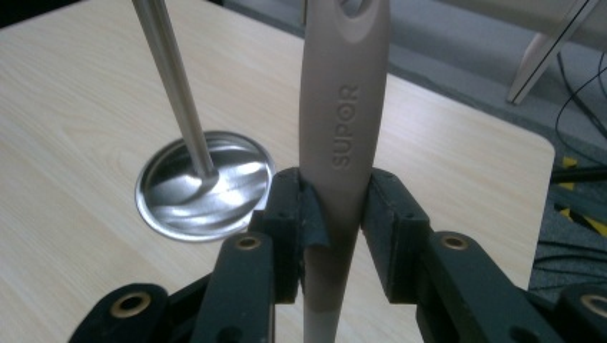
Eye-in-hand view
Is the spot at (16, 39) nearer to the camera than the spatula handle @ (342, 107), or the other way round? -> the spatula handle @ (342, 107)
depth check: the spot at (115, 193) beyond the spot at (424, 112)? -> no
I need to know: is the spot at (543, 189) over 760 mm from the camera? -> no
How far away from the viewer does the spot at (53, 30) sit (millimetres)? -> roughly 501 mm
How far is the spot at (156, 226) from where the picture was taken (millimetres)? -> roughly 300 mm
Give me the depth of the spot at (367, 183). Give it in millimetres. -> roughly 93 mm
